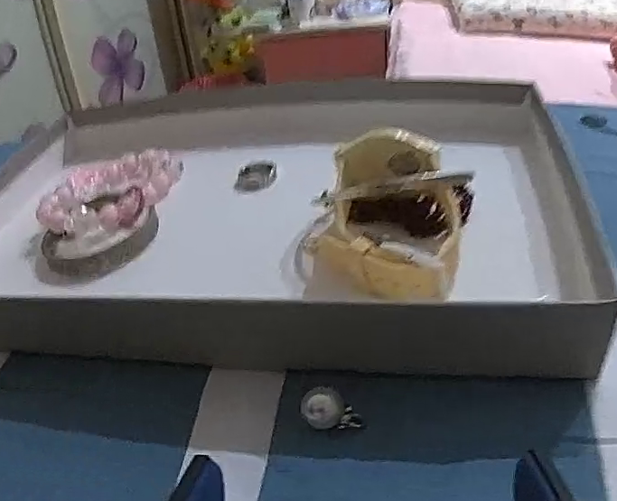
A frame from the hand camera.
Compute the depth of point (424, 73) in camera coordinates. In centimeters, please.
About 133 cm.
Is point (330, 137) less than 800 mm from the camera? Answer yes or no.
Yes.
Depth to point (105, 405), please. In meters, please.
About 0.19 m.
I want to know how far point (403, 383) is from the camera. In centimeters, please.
About 18 cm.
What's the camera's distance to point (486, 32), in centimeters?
About 159 cm.
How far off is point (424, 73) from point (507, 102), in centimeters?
About 109 cm.
